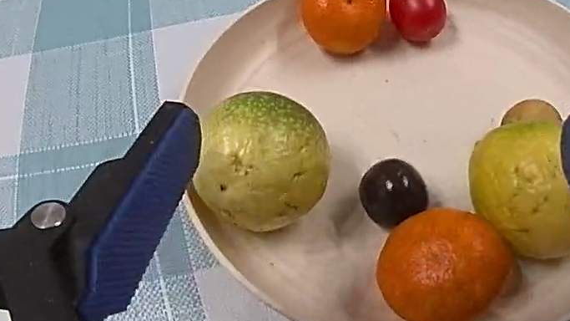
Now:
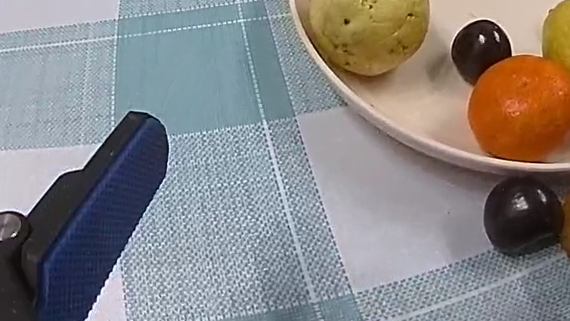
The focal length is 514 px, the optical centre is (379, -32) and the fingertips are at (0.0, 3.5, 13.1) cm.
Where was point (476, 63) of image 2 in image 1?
[389, 212]
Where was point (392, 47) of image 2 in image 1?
[280, 211]
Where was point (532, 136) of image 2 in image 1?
[445, 312]
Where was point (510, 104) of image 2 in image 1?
[420, 274]
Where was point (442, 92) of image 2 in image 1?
[350, 244]
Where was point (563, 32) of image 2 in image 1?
[489, 178]
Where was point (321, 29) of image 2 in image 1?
[201, 192]
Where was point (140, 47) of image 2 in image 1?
[39, 188]
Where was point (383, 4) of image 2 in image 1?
[262, 169]
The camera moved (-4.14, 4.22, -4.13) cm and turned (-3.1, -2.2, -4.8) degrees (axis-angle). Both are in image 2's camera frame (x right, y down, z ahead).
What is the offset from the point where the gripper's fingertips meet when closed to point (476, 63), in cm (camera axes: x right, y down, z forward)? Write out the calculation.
In image 1: (389, 212)
Lens distortion: too large to triangulate
Depth by eye ≈ 23.6 cm
Right of the camera ≈ 4.6 cm
Down from the camera ≈ 4.5 cm
From the fingertips = (right, down, depth) − fingertips = (4.6, 4.5, 23.6) − (0.0, 3.5, 13.1) = (4.6, 1.0, 10.5) cm
Between the fingers? no
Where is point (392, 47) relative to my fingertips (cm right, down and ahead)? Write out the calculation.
In image 1: (280, 211)
Lens distortion: too large to triangulate
Depth by eye ≈ 21.7 cm
Right of the camera = (x − centre x) × depth / focal length = (392 − 379) × 21.7 / 514 = 0.5 cm
Down from the camera = (y − centre y) × depth / focal length = (47 − (-32)) × 21.7 / 514 = 3.3 cm
From the fingertips = (right, down, depth) − fingertips = (0.5, 3.3, 21.7) − (0.0, 3.5, 13.1) = (0.5, -0.2, 8.6) cm
Between the fingers? no
